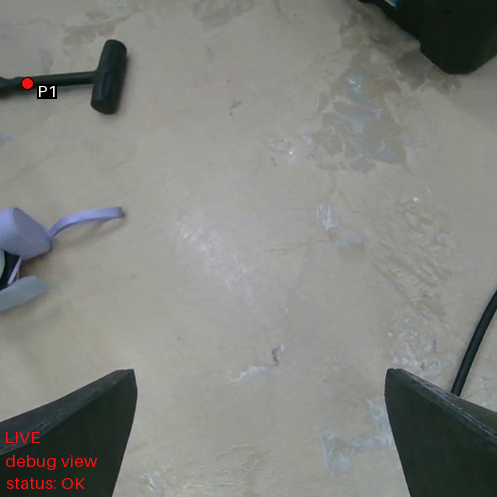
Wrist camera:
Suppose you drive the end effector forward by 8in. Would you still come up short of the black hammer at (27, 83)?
yes
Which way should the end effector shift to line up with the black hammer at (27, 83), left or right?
left
